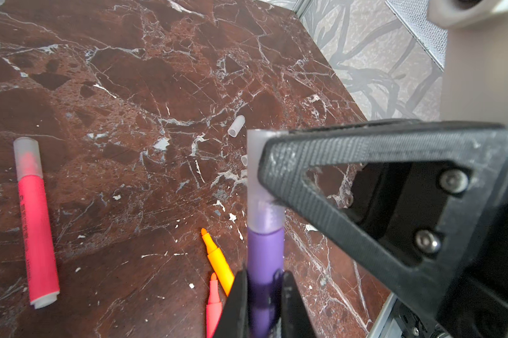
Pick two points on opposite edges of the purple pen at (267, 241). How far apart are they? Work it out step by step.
True size ~ 1.3 cm
Edge pixels: (247, 241), (283, 242)
Size in the image = sqrt((283 - 247)**2 + (242 - 241)**2) = 36 px
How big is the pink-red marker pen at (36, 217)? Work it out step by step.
True size ~ 13.6 cm
Edge pixels: (28, 137), (45, 306)
Size in the image = sqrt((45 - 28)**2 + (306 - 137)**2) = 170 px
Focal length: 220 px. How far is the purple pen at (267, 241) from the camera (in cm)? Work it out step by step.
Distance from the camera = focal length * true size / size in the image = 220 * 1.3 / 36 = 7.9 cm
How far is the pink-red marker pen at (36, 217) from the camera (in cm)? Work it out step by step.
Distance from the camera = focal length * true size / size in the image = 220 * 13.6 / 170 = 17.6 cm
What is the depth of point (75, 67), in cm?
26.0
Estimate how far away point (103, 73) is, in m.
0.28
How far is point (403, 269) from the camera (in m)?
0.07
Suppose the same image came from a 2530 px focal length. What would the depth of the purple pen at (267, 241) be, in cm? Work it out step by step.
Distance from the camera = focal length * true size / size in the image = 2530 * 1.3 / 36 = 91.4 cm
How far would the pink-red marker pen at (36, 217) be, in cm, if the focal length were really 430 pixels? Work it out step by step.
Distance from the camera = focal length * true size / size in the image = 430 * 13.6 / 170 = 34.4 cm
